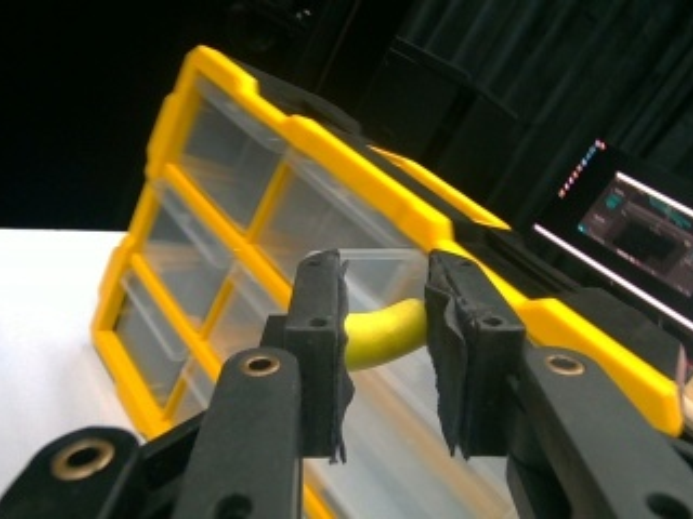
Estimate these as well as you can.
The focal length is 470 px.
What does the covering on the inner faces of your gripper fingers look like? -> It is a dark covering with ragged, uneven edges.
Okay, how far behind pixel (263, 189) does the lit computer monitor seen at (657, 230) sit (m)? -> Close to 1.03 m.
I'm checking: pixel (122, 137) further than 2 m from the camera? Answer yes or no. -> No
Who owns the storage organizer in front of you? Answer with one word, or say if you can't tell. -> Can't tell; the photo doesn't show who owns it.
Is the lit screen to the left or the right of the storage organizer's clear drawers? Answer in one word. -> Right
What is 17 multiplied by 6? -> It's 102.
